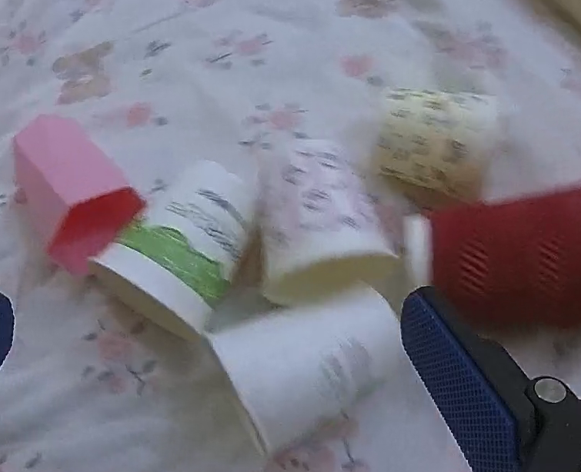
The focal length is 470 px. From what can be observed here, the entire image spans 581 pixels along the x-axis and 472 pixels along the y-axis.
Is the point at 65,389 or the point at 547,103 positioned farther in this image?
the point at 547,103

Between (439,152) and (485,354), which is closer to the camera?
(485,354)

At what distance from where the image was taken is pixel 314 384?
0.200m

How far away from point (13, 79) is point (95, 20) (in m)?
0.088

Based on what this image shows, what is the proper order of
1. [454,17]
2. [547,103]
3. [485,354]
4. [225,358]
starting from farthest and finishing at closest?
[454,17], [547,103], [225,358], [485,354]

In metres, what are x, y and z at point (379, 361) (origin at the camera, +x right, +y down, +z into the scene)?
(0.043, 0.059, 0.215)

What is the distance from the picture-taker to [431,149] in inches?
9.93

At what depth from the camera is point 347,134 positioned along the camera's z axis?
0.312m

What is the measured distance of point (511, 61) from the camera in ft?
1.012

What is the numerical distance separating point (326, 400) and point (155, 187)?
17.4 cm

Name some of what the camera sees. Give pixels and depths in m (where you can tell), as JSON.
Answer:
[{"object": "pink cup", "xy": [76, 200], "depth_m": 0.222}, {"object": "small yellow spotted cup", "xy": [438, 142], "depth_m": 0.250}, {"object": "green band", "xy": [184, 250]}, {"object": "red bumpy cup", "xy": [538, 257], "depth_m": 0.208}, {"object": "plain white cup", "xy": [303, 365], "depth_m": 0.200}]

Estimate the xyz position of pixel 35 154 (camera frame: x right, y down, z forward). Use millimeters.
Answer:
(-150, -45, 248)

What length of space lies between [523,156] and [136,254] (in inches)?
9.67

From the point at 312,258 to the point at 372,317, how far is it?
0.040 metres

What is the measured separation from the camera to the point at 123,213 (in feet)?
0.808

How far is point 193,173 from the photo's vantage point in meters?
0.247

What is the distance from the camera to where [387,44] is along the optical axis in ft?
1.105

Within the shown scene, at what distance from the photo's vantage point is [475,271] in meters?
0.219
